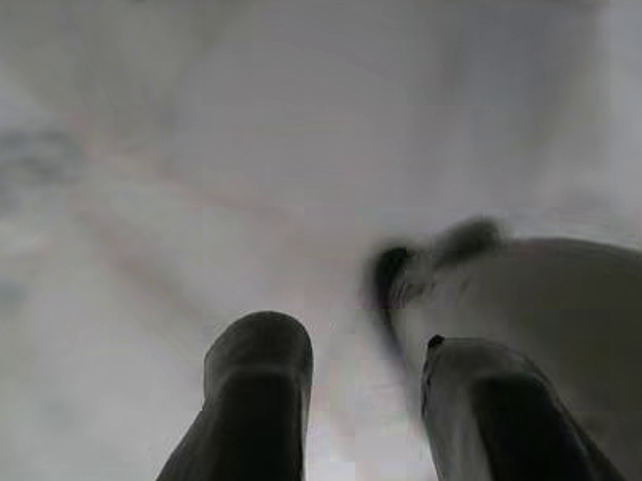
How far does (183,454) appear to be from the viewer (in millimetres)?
68

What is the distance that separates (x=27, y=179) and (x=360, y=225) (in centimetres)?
33.5

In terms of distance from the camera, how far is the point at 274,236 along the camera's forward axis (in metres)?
0.644

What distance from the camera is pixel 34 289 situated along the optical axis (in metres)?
0.652

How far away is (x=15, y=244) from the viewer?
2.135ft

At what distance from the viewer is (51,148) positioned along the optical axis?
64.6 centimetres

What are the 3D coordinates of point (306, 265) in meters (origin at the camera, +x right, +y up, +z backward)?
(-0.014, -0.025, -0.646)

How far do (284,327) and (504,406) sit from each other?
3.7cm

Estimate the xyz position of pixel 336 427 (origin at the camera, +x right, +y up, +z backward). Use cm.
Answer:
(1.6, -19.2, -65.5)

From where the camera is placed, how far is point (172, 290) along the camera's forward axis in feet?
2.121

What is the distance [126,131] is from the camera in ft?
2.102

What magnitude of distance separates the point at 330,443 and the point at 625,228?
36.2cm

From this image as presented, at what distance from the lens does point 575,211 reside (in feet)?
2.099

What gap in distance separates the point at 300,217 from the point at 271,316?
54.3cm

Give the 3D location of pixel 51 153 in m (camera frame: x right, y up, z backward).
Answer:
(-0.267, 0.086, -0.646)

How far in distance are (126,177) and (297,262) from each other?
0.187m

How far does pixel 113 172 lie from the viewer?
64.2cm

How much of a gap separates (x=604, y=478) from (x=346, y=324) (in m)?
0.586
